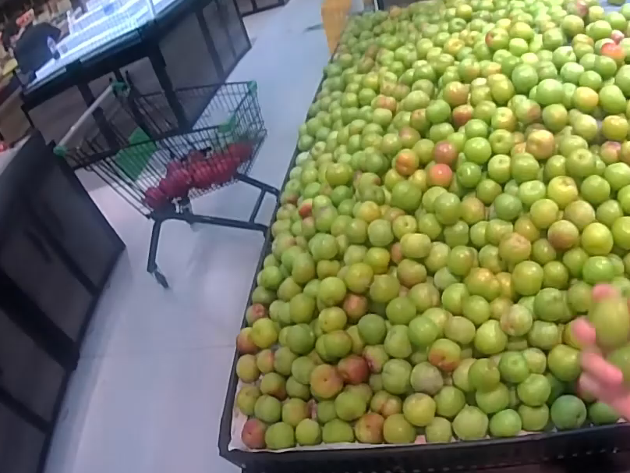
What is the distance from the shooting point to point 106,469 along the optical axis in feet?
5.301

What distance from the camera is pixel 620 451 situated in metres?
0.486

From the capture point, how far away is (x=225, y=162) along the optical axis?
183.6cm

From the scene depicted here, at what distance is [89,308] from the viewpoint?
2.277 meters

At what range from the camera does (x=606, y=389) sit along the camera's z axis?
0.303m

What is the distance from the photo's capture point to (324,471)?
0.613 m

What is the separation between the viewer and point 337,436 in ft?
1.819
